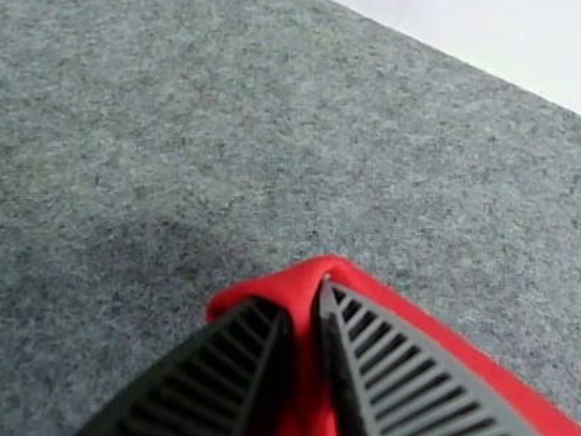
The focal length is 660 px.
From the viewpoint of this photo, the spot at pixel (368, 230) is 20.6 cm away.
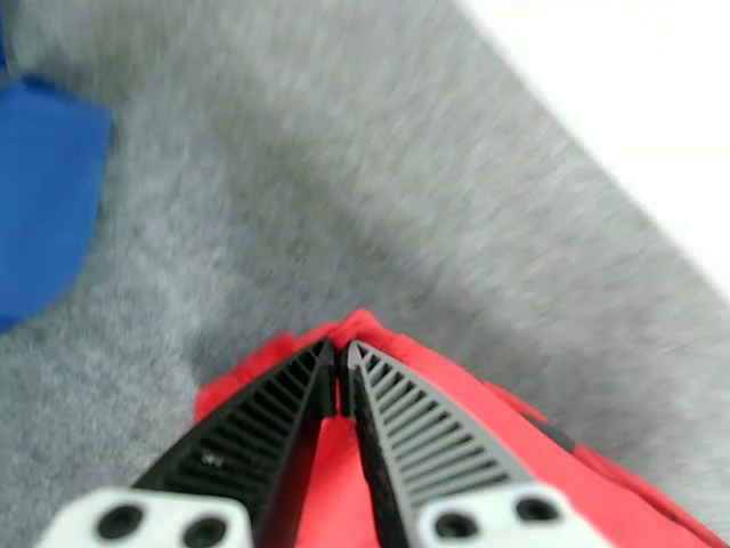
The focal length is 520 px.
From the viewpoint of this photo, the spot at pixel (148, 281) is 24.7 cm away.
